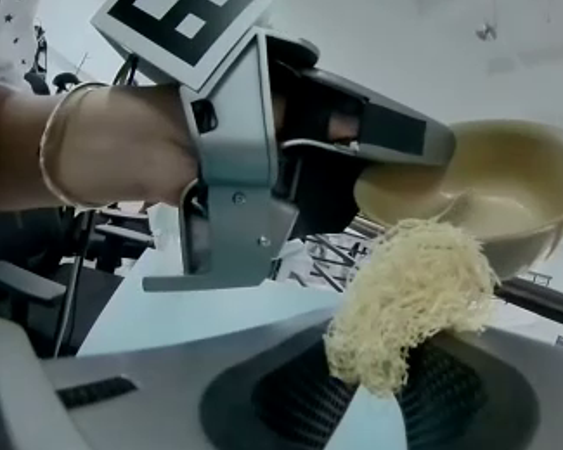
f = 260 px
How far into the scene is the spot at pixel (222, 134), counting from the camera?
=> 11.1 centimetres
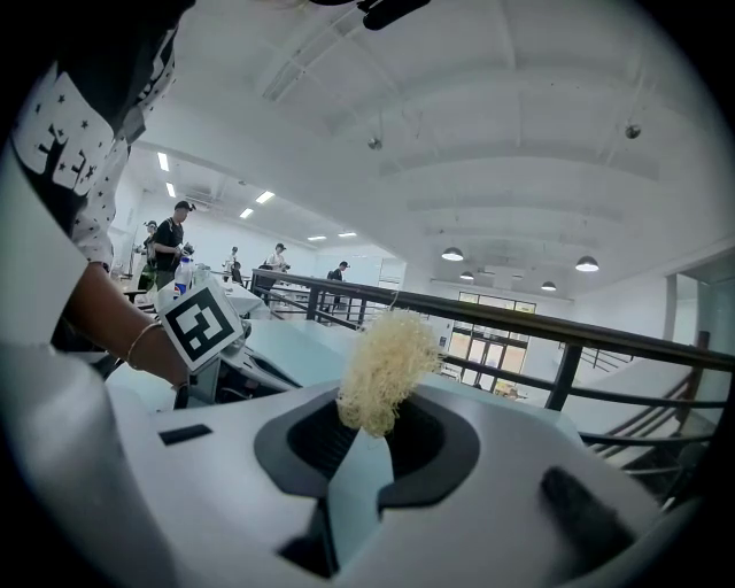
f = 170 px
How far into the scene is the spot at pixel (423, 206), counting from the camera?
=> 425.0 centimetres
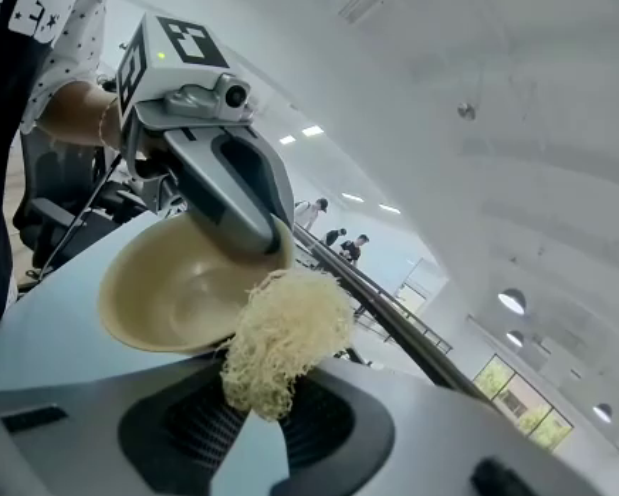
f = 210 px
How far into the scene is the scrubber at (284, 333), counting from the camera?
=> 7.5 centimetres
